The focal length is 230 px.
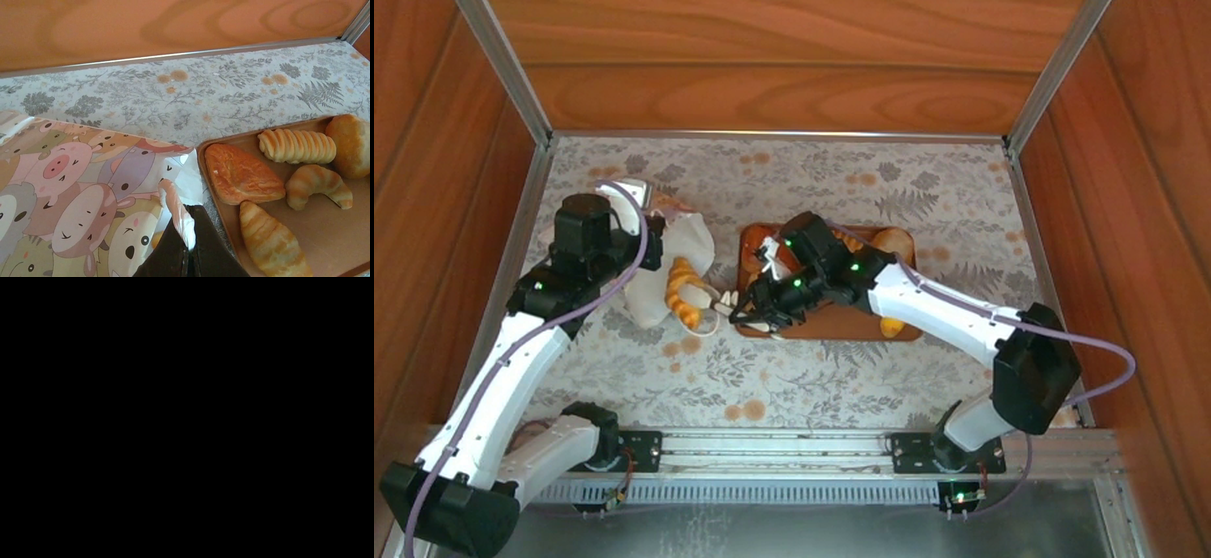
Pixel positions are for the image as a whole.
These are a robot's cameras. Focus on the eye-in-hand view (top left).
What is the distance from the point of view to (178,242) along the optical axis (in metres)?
0.063

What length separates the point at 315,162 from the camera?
1.365ft

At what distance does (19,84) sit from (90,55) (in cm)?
16.3

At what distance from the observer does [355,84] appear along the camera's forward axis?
0.605 metres

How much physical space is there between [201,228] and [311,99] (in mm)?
578

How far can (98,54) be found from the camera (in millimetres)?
537

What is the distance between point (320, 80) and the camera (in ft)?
1.957

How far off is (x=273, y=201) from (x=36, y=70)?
1.792 ft

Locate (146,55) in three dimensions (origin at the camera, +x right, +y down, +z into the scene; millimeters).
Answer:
(-100, -215, 582)

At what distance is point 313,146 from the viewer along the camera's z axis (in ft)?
1.332

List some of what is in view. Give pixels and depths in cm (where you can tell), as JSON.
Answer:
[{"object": "bag", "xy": [76, 196]}, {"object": "round bun", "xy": [349, 145], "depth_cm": 41.2}, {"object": "ridged roll", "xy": [296, 146], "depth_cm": 40.3}, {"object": "brown tray", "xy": [338, 231], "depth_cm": 36.4}]

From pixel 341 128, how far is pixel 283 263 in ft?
0.971

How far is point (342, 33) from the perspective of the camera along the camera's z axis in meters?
0.772

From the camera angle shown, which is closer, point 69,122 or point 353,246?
point 353,246

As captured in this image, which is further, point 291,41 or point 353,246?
point 291,41

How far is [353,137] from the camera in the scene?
1.361 feet

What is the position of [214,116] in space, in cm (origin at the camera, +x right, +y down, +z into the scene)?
(6.2, -4.6, 47.7)

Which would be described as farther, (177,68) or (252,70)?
(252,70)
